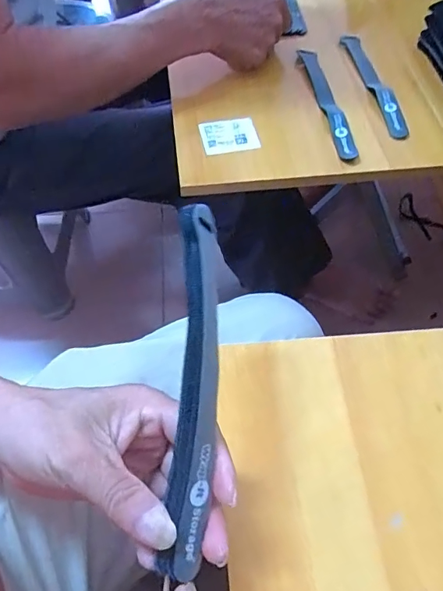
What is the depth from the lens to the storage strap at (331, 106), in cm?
51.6
